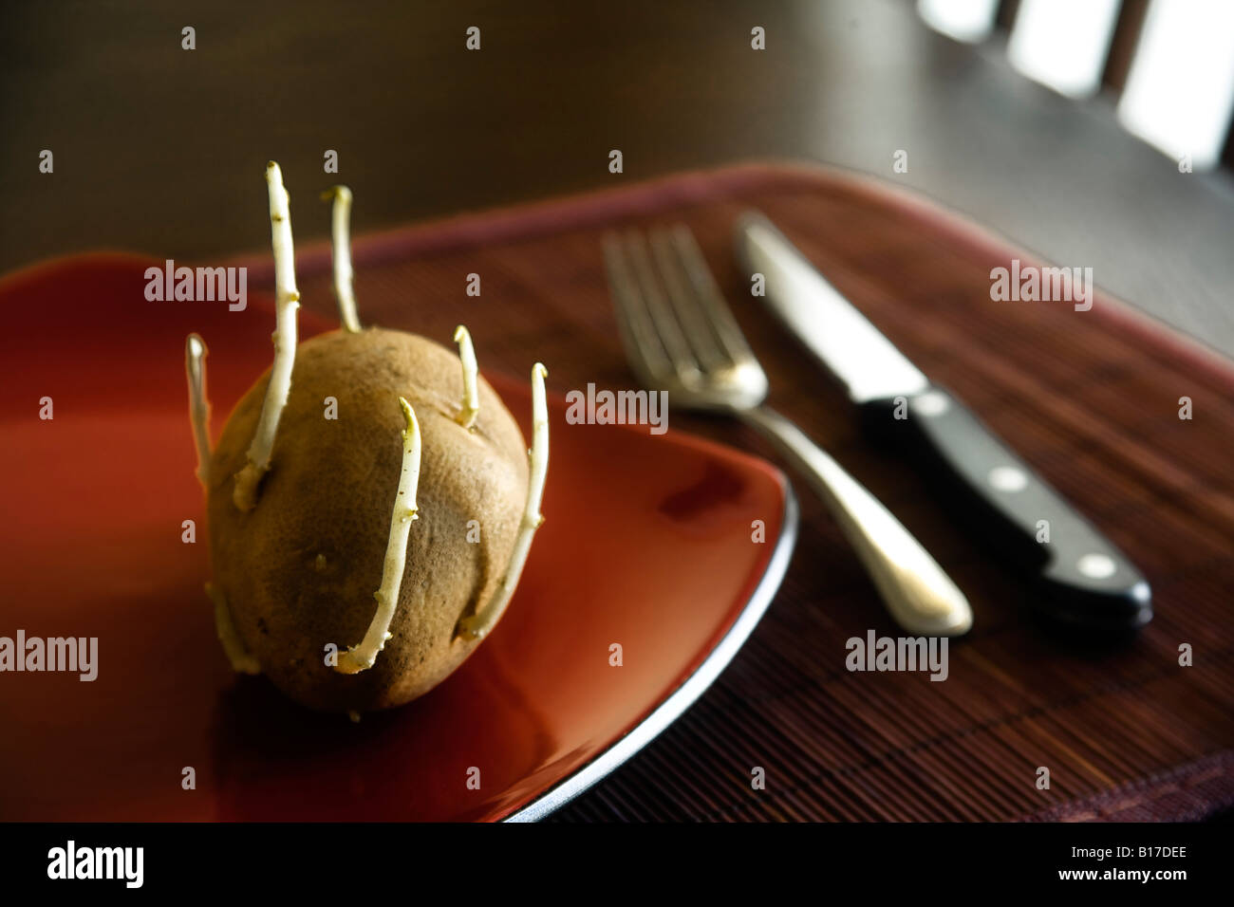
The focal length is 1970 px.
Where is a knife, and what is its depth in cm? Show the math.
Location: (950, 444)
Edges: (739, 233), (1135, 626)
Size in pixels = sqrt((1135 - 739)**2 + (626 - 233)**2) = 558 px
Actual size ~ 16.8 cm
Depth = focal length * actual size / size in pixels = 1970 * 16.8 / 558 = 59.3 cm
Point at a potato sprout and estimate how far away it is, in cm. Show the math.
Location: (280, 341)
Edges: (251, 509), (278, 165)
Size in pixels = sqrt((278 - 251)**2 + (509 - 165)**2) = 345 px
Actual size ~ 8.0 cm
Depth = focal length * actual size / size in pixels = 1970 * 8.0 / 345 = 45.7 cm
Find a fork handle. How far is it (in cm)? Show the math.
Location: (872, 534)
Edges: (759, 406), (959, 633)
Size in pixels = sqrt((959 - 759)**2 + (633 - 406)**2) = 303 px
Actual size ~ 8.6 cm
Depth = focal length * actual size / size in pixels = 1970 * 8.6 / 303 = 55.9 cm
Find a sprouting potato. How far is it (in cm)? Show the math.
Location: (363, 503)
Edges: (338, 187), (373, 705)
Size in pixels = sqrt((373 - 338)**2 + (705 - 187)**2) = 519 px
Actual size ~ 12.3 cm
Depth = focal length * actual size / size in pixels = 1970 * 12.3 / 519 = 46.7 cm
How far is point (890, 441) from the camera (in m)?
0.617
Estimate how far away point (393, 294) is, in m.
0.684
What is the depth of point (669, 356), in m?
0.652
